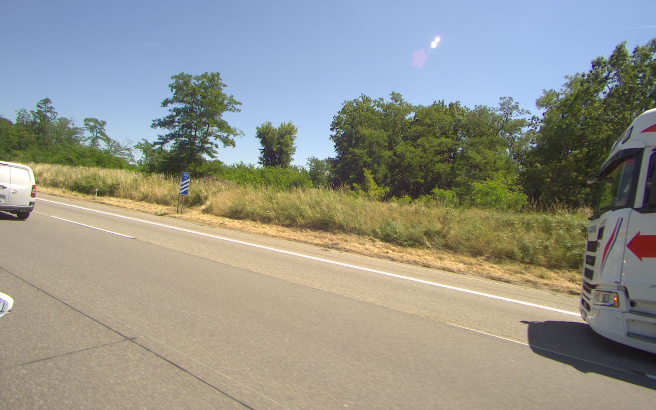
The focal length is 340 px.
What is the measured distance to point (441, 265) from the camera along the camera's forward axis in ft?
43.5

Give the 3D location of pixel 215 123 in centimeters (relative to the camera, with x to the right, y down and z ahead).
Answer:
(-1330, -1017, 3924)

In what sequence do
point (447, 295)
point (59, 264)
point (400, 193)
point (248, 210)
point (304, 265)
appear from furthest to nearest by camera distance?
1. point (400, 193)
2. point (248, 210)
3. point (304, 265)
4. point (447, 295)
5. point (59, 264)

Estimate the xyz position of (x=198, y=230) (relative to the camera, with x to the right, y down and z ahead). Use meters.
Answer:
(-6.56, 0.76, 16.91)

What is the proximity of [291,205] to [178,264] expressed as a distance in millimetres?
12966

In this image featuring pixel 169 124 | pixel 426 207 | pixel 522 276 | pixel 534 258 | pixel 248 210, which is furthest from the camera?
pixel 169 124

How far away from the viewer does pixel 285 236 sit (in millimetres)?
17345

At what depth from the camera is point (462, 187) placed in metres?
31.6

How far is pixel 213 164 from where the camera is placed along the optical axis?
3712 centimetres

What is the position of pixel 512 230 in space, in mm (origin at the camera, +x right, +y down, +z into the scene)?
(8072, 690, 14895)

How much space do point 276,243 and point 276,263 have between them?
6.04 m

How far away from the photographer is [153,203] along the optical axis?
1042 inches

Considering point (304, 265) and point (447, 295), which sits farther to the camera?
point (304, 265)

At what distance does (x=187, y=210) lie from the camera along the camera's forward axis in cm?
2394

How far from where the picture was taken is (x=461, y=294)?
844cm

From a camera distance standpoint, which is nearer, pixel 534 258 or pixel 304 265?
pixel 304 265

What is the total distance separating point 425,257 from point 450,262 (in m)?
1.10

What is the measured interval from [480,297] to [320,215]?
10960 millimetres

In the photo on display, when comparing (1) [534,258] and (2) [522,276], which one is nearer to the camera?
(2) [522,276]

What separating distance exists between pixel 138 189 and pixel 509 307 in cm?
2976

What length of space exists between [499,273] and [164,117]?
4102 centimetres

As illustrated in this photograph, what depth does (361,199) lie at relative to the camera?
20.9 metres

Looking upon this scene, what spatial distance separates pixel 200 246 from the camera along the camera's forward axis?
427 inches
